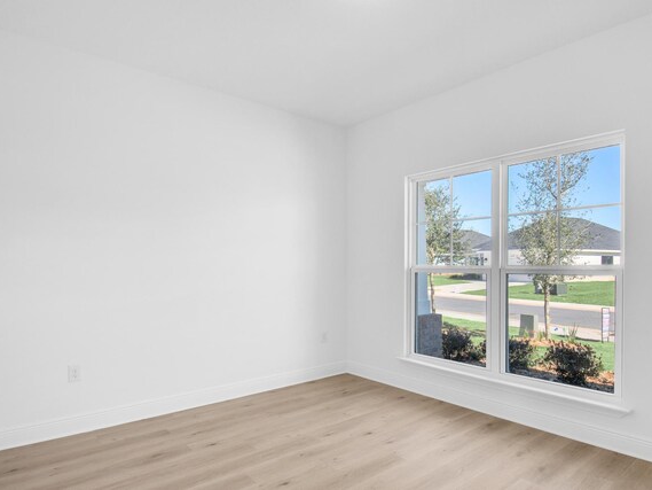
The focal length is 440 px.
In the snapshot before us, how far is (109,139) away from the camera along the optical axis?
11.2 feet

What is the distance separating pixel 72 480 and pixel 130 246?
166 cm

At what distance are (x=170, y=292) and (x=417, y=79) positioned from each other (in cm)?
278

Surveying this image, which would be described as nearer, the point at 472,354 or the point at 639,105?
the point at 639,105

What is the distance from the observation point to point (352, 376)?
4.80m

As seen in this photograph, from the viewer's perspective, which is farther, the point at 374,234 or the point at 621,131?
the point at 374,234

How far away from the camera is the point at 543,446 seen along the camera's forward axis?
2977 mm

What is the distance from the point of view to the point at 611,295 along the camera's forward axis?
3.05 metres

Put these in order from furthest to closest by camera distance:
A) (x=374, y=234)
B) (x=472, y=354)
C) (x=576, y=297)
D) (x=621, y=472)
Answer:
(x=374, y=234), (x=472, y=354), (x=576, y=297), (x=621, y=472)

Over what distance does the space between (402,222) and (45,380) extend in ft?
10.8

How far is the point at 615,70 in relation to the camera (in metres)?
2.95

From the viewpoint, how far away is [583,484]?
249 cm

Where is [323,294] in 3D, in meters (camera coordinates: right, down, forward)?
(-0.03, 0.54, 4.83)

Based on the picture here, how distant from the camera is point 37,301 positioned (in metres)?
3.07

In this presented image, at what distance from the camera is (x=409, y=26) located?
2946 millimetres

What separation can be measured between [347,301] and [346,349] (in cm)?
55

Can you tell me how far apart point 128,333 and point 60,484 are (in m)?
1.19

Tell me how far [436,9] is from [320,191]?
2.39 meters

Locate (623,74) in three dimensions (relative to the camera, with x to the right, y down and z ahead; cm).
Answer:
(198, -114, 291)

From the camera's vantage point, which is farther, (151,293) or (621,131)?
(151,293)

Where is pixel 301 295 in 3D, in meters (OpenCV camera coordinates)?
(-0.26, 0.53, 4.63)

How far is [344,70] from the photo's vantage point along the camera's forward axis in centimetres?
361

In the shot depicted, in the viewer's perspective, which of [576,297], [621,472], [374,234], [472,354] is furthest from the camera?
[374,234]
